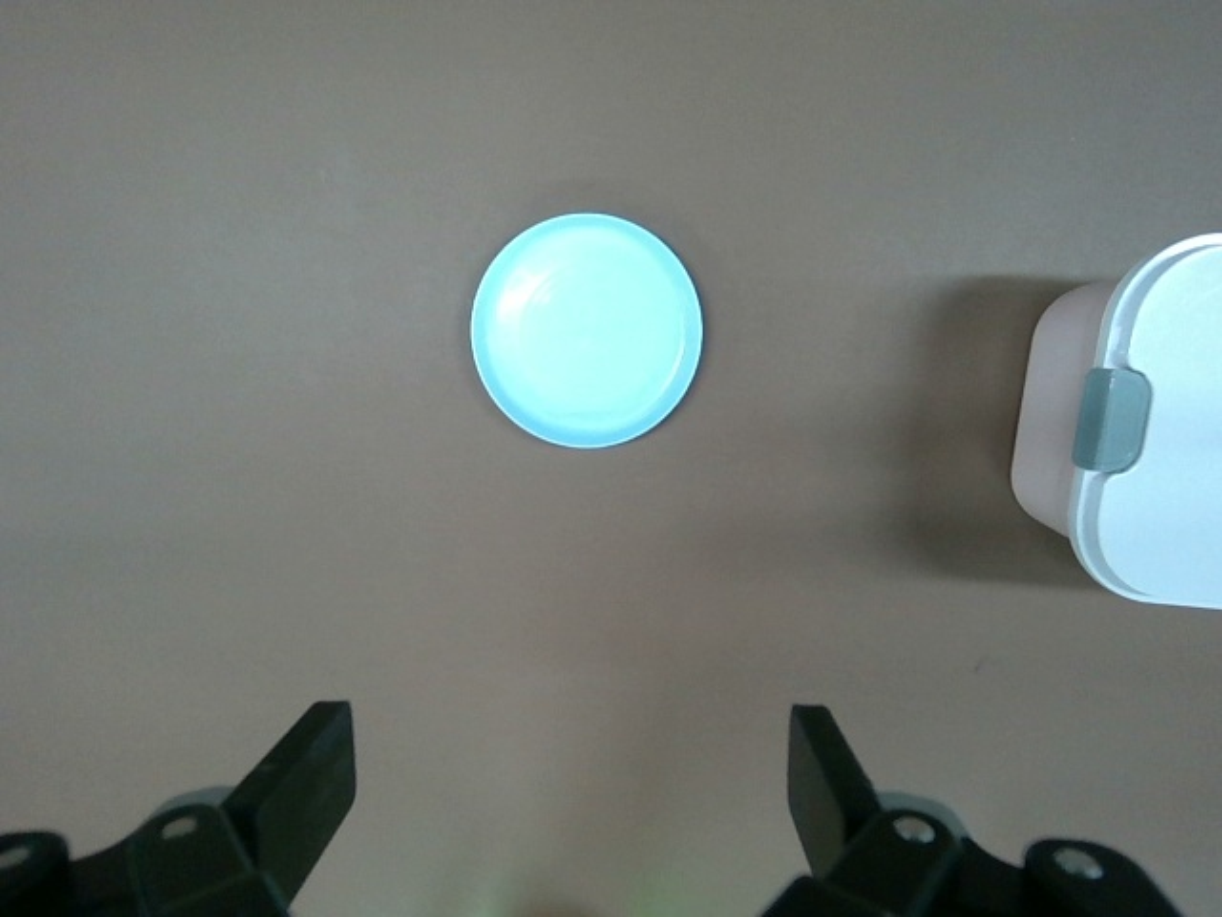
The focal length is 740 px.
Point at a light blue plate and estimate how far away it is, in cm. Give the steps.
Pixel: (587, 329)
Edge pixels: (470, 330), (703, 330)
Size in the image = 703 - 470 = 233 px
Physical size ~ 18.7 cm
Distance = focal length * physical size / size in the image = 740 * 18.7 / 233 = 59.4 cm
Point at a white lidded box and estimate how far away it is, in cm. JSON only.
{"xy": [1156, 440], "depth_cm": 46.6}
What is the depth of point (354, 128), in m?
0.586
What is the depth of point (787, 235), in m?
0.596
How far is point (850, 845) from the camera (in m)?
0.110
